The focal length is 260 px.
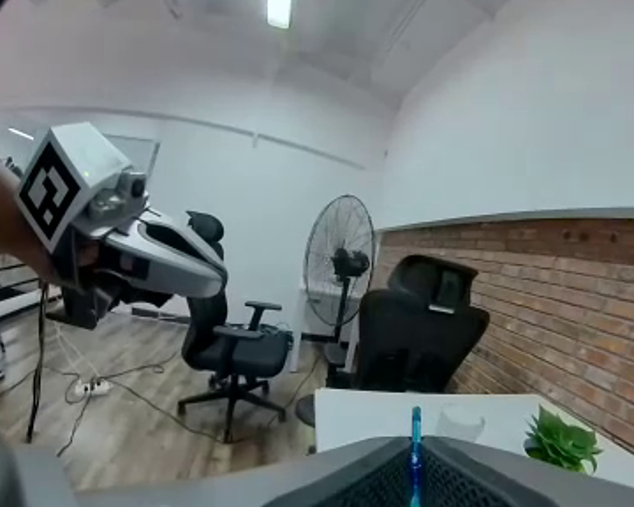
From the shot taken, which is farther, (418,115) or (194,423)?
(418,115)

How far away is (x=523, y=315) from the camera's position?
82.9cm

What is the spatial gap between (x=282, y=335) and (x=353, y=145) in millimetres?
2210

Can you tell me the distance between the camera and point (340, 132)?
119.75 inches

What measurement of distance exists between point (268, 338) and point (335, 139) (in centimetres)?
227.0

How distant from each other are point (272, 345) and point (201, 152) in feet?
7.440

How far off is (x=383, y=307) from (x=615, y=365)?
78.8 centimetres

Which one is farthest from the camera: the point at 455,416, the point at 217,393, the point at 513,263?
the point at 217,393

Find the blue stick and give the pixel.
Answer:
(416,462)

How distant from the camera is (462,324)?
84.5 centimetres

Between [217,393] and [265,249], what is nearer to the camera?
[217,393]

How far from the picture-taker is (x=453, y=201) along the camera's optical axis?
138.7 cm

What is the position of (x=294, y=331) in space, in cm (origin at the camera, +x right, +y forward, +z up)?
(-21.2, 233.5, -66.8)

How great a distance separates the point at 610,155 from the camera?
1.631 ft

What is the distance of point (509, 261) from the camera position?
0.994 meters

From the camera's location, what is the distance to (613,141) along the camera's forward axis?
0.487 meters

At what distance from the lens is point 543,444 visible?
0.774 feet

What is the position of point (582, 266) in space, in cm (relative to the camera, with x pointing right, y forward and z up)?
(88.3, 62.2, 0.3)

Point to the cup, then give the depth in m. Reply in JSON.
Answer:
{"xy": [462, 423], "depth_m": 0.362}
